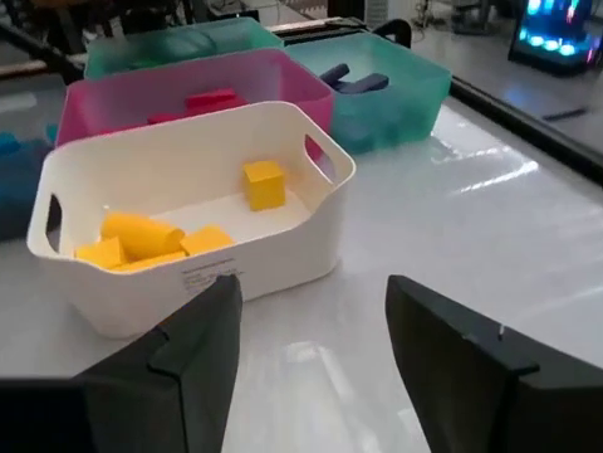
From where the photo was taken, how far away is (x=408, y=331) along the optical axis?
0.091 metres

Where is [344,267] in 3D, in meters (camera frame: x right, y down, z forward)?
(0.030, 0.029, 0.299)

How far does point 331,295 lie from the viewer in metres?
0.279

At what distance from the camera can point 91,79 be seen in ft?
1.477

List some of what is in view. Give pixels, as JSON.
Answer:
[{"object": "smooth white handled bin", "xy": [244, 272]}]

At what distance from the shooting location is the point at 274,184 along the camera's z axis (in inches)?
13.30

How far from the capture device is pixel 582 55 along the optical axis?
2.502 meters

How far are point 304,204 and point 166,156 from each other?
121 mm

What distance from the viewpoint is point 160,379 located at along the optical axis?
5.7 centimetres

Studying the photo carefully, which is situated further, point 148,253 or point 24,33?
point 24,33

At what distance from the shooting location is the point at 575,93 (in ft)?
7.279

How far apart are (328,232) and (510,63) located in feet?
9.176

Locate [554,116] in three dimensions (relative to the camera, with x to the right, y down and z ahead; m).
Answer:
(1.197, -0.523, 2.035)

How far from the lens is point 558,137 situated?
407 mm

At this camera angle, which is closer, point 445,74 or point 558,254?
point 558,254

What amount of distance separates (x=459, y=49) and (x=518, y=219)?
112.68 inches

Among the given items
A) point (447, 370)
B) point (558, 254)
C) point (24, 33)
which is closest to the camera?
point (447, 370)

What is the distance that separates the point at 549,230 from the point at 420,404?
0.956 feet
